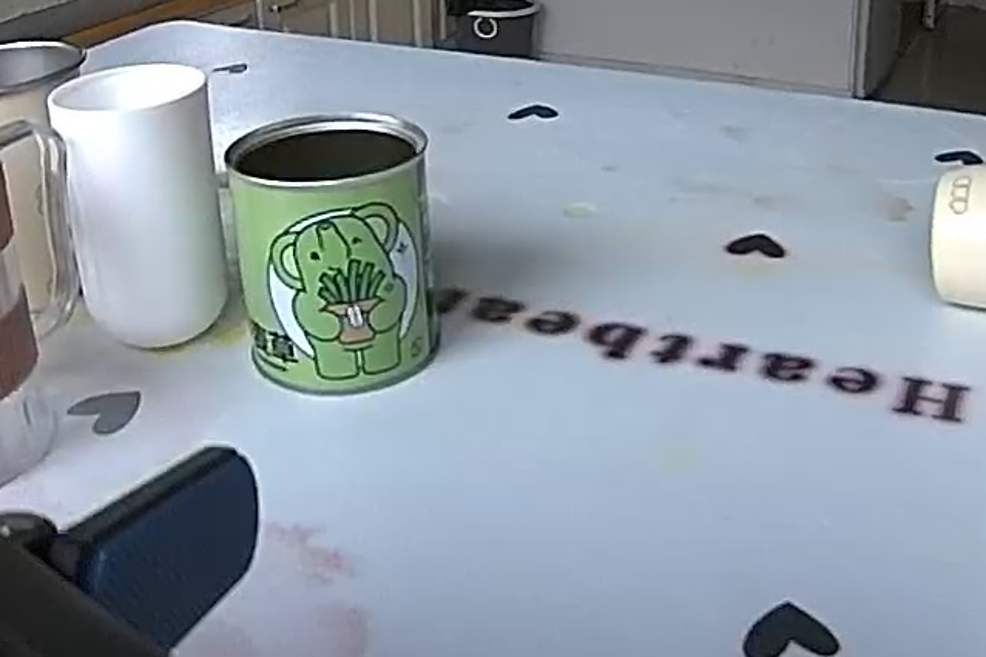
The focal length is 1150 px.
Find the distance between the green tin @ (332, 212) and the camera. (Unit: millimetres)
357 millimetres

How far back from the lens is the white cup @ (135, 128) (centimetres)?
36.5 centimetres

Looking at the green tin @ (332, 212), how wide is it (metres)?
0.064 metres

